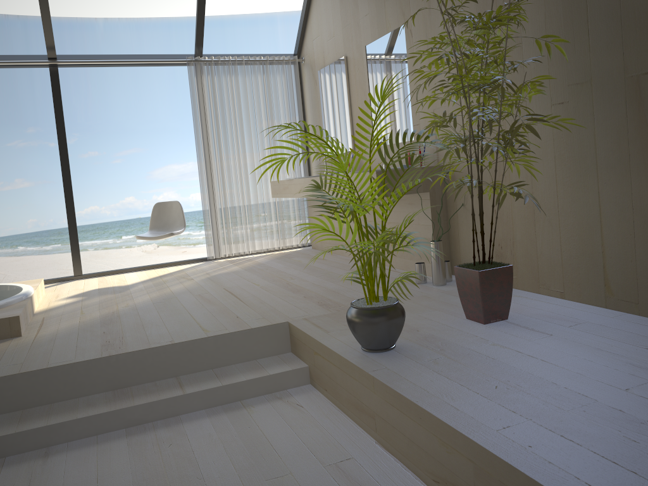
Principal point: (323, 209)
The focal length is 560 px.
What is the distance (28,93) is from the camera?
14245 millimetres

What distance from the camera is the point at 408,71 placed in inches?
165

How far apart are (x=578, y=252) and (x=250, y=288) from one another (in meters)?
2.28

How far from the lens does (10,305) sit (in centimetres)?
366

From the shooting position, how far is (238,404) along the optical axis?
266cm

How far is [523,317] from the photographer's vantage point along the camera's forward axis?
2.72 m

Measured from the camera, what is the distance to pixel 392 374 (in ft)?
6.99

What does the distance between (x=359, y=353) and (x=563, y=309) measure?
112cm

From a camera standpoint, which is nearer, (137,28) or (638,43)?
(638,43)

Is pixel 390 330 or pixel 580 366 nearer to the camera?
pixel 580 366

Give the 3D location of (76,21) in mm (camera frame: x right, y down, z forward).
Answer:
(-6492, -4944, 14717)

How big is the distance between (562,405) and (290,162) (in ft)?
15.3

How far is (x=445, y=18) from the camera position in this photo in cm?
369

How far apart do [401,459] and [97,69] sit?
1512 cm

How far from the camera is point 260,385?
2732mm

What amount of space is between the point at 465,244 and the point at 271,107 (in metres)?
3.01

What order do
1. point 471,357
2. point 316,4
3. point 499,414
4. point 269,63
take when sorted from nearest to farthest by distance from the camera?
1. point 499,414
2. point 471,357
3. point 316,4
4. point 269,63

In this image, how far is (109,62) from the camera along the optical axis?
536 cm

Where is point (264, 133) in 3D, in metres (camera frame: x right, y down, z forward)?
(-0.63, -0.81, 6.01)

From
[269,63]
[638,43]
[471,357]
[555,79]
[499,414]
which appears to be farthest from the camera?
[269,63]

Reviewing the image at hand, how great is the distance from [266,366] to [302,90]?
3.96 meters

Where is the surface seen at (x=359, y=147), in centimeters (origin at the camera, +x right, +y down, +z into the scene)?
(14, -25, 230)

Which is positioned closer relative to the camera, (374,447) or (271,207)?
(374,447)
